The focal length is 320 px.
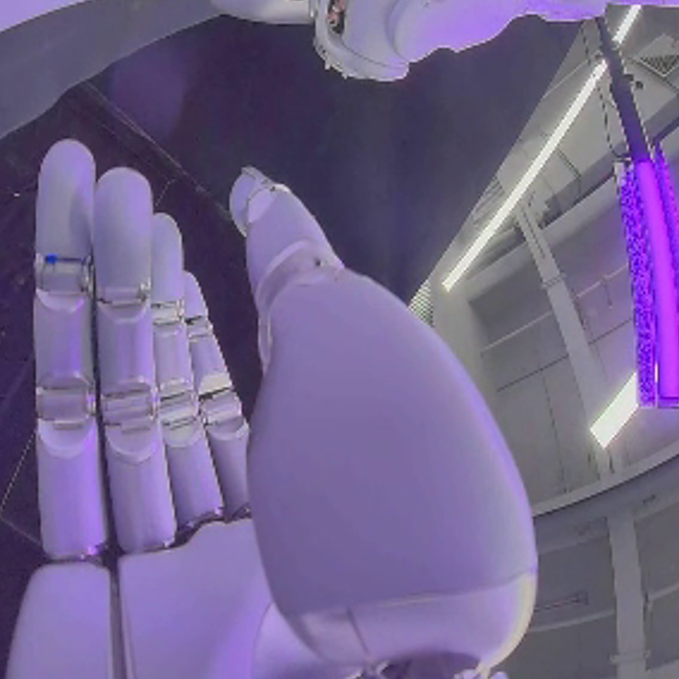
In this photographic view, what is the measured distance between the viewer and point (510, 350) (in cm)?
263.2

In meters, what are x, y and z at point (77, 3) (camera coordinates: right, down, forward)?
(-0.211, -0.231, 0.153)

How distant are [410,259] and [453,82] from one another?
2.012 ft

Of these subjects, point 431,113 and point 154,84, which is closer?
point 154,84

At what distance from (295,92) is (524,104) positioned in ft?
3.35

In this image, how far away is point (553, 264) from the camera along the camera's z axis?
2312 millimetres

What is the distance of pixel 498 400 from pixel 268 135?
244.2cm

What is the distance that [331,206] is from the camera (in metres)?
1.15

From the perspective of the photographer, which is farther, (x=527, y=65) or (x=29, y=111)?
(x=527, y=65)

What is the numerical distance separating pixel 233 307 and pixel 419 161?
839mm

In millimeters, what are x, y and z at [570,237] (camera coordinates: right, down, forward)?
(2131, -703, 2538)

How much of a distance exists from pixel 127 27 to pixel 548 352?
9.743ft

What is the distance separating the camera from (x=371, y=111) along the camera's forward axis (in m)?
1.02

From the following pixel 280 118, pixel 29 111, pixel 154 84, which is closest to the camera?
pixel 29 111

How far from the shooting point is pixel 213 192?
0.94 metres

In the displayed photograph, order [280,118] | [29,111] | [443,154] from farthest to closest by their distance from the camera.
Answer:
1. [443,154]
2. [280,118]
3. [29,111]

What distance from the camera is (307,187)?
108.0 cm

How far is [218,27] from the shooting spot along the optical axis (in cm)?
70.6

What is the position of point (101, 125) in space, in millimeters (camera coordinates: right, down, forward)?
(-657, -491, 670)

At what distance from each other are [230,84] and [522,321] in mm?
2693

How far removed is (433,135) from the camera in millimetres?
1142

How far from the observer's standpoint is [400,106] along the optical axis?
1.05 meters

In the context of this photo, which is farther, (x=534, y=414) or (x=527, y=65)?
(x=534, y=414)
